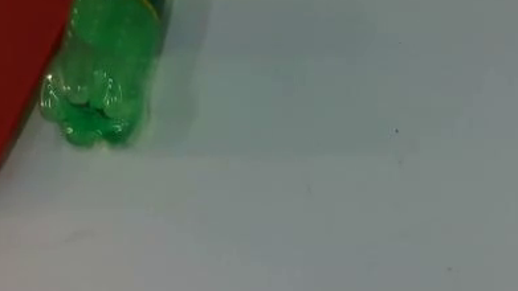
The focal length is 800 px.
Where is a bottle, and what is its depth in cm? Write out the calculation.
Position in the image: (106, 42)
Edge pixels: (72, 12), (163, 35)
Apparent size = √((163 − 72)² + (35 − 12)²) = 94 px
True size ≈ 6.4 cm
Distance = focal length × true size ÷ apparent size = 800 × 6.4 ÷ 94 = 54.5 cm
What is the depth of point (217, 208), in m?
0.498
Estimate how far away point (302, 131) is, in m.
0.538
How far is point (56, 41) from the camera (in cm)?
60.0
